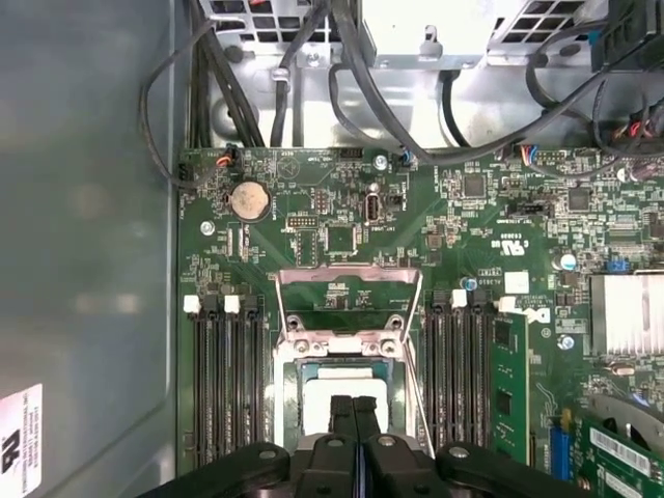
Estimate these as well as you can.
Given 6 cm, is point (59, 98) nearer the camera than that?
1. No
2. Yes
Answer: 1
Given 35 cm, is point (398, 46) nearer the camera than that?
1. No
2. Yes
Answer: 2
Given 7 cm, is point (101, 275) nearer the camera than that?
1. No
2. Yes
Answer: 1
